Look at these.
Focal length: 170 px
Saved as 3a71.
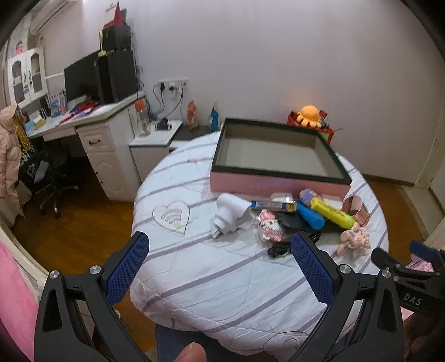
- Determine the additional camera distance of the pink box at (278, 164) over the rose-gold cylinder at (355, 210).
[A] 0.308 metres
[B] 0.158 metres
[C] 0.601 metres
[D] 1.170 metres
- [B]
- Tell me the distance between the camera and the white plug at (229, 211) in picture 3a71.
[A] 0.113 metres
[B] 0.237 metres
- [B]
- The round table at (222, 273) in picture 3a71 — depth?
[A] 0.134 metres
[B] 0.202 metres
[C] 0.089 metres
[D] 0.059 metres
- [B]
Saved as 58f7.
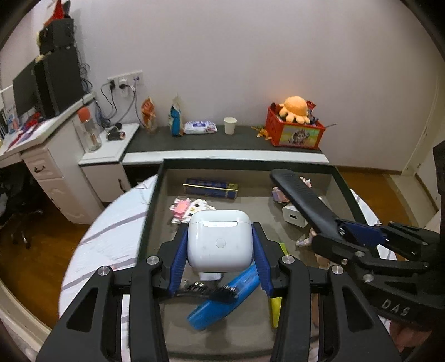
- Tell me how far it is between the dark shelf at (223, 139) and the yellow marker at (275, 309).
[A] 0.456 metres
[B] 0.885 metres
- [B]
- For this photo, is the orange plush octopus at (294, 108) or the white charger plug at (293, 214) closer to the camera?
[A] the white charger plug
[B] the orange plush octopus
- [A]
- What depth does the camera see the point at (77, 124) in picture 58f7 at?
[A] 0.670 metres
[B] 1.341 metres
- [A]
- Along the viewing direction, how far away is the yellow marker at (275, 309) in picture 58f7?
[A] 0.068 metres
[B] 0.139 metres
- [B]
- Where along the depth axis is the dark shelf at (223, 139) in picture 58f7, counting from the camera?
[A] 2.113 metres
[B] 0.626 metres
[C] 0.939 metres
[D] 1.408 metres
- [C]
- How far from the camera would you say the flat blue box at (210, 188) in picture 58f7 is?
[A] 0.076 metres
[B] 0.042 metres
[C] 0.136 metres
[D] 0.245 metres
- [D]
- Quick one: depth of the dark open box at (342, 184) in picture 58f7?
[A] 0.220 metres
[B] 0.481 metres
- [A]
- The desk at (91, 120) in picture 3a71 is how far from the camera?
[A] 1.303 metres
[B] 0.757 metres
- [B]
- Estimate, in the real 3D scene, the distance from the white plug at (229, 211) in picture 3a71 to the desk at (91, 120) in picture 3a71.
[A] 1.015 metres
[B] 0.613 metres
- [A]
